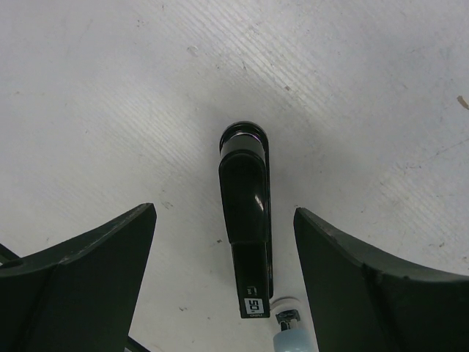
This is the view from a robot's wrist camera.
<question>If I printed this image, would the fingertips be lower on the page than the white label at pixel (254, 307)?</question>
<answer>No.</answer>
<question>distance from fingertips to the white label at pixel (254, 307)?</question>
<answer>Around 0.108 metres, I'd say.</answer>
